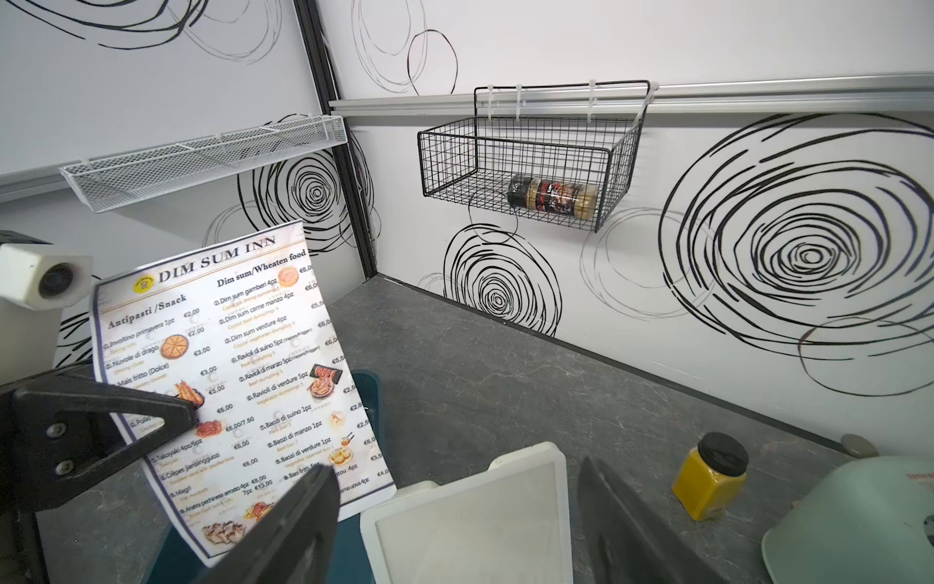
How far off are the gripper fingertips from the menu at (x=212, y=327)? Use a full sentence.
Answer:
From the fingertips, the distance to the menu at (x=212, y=327) comes to 203 millimetres.
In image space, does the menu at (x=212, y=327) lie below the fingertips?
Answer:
No.
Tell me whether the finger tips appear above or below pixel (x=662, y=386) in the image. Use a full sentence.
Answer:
The finger tips appear below pixel (x=662, y=386) in the image.
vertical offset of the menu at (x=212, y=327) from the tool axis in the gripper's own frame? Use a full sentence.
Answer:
The gripper's vertical error to the menu at (x=212, y=327), expressed in its own frame, is 28 millimetres down.
